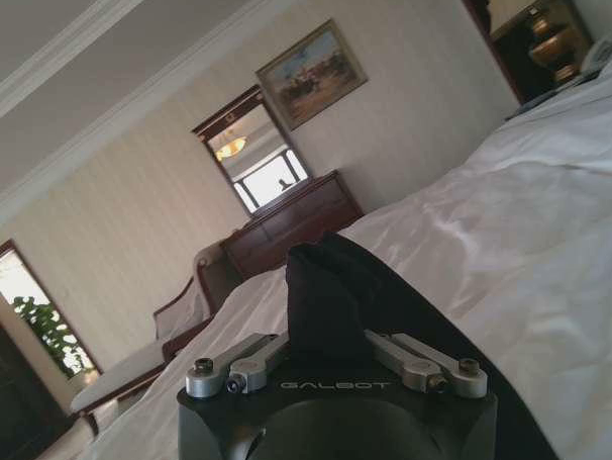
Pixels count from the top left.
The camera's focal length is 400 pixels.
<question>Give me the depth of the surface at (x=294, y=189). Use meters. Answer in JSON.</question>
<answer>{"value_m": 3.62}</answer>
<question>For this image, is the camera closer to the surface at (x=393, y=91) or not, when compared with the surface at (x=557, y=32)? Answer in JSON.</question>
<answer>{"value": false}</answer>
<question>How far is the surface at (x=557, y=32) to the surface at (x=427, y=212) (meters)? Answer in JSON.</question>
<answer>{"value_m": 1.65}</answer>
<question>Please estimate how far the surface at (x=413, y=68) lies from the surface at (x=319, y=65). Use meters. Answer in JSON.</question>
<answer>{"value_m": 0.80}</answer>
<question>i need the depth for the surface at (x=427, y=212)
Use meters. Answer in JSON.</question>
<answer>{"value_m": 1.10}</answer>
